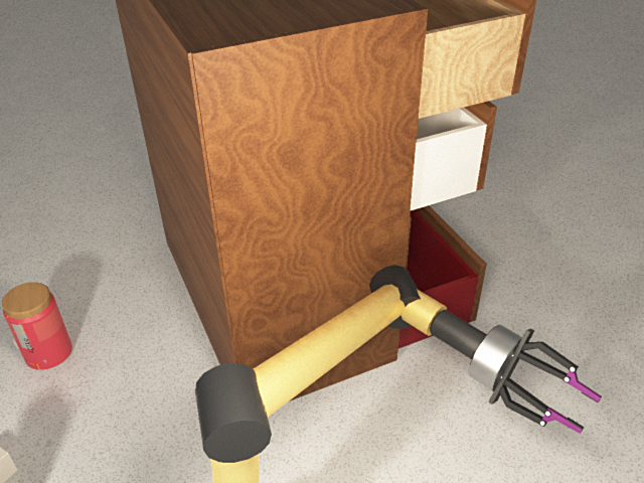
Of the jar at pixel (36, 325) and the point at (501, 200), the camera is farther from the point at (501, 200).
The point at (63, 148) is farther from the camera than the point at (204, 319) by 54.3 cm.
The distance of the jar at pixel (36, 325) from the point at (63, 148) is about 76.7 cm.
